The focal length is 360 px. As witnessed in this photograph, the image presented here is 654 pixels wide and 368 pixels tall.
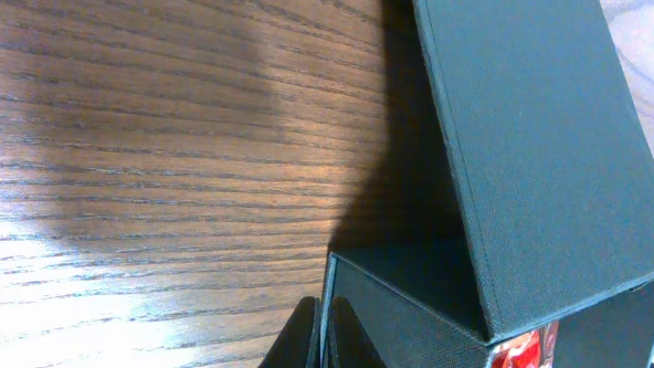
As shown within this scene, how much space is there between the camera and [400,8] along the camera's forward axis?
16.3 cm

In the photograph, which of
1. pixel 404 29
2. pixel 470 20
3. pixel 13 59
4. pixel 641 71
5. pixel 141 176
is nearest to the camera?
pixel 13 59

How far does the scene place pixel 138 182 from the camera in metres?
0.12

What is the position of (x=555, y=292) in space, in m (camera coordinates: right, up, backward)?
(0.076, -0.036, -0.119)

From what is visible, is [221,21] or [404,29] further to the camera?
[404,29]

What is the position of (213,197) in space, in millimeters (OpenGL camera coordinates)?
(-42, -5, -132)

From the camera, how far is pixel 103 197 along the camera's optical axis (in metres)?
0.11

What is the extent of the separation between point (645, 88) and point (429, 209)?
0.29m

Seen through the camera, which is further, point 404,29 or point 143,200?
point 404,29

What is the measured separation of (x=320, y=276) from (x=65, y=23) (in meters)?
0.13

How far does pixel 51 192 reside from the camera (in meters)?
0.10

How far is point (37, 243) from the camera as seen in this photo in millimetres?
105

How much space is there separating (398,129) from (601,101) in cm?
11.7

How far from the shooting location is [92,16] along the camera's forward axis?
0.335 ft

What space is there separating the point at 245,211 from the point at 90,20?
0.258 ft

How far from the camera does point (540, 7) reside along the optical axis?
18.4 cm

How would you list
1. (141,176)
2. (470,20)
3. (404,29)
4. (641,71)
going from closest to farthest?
1. (141,176)
2. (470,20)
3. (404,29)
4. (641,71)

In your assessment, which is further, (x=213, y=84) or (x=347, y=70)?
(x=347, y=70)

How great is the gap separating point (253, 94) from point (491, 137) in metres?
0.09

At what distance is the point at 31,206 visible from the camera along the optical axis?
103mm

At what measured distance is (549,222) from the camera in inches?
5.10

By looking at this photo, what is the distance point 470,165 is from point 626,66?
29.6cm

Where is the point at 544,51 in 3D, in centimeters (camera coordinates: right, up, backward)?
(10.3, 6.3, -17.1)
